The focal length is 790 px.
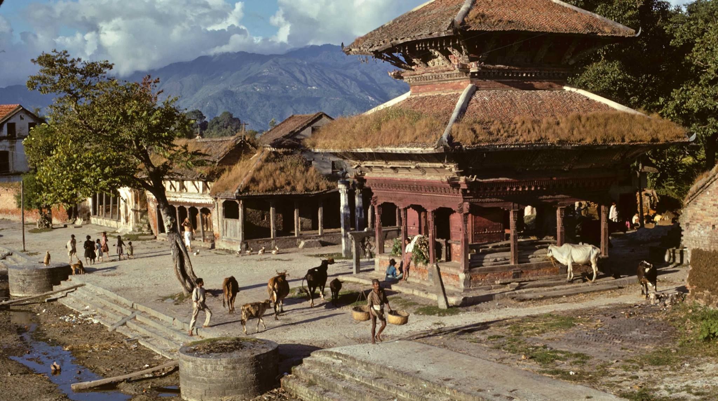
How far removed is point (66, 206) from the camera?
37.2 metres

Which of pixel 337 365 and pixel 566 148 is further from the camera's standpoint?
pixel 566 148

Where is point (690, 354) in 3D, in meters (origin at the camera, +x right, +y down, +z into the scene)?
(6.50, 3.01, 15.55)

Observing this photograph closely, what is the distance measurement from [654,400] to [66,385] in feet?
43.8

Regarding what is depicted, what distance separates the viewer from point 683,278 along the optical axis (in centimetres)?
2469

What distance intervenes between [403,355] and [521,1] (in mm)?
13633

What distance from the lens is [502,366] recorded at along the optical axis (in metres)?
15.4

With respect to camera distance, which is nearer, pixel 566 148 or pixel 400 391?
pixel 400 391

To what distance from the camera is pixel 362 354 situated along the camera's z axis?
16703 mm

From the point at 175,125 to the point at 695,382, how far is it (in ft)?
61.7

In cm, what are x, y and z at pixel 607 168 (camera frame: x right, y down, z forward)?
(770, -98, 2461)

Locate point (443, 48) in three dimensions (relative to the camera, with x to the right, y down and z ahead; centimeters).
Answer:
(258, -464, 2427)

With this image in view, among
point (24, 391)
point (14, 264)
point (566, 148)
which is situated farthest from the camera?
point (14, 264)

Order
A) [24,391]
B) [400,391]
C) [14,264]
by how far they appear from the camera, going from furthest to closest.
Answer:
1. [14,264]
2. [24,391]
3. [400,391]

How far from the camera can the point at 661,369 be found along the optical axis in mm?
14812

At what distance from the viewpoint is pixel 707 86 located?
31.0 metres

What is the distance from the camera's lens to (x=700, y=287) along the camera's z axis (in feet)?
60.7

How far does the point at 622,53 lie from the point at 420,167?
14.8 meters

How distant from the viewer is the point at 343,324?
68.3 feet

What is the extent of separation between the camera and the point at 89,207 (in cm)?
5544

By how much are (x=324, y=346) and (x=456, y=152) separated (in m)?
6.40

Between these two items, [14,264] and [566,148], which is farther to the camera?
[14,264]

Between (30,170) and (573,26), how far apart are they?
173 feet
